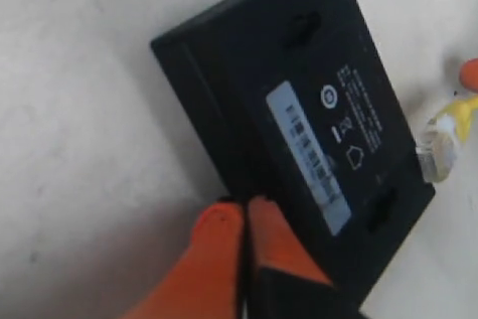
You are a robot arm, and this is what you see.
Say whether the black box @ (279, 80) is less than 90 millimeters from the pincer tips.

yes

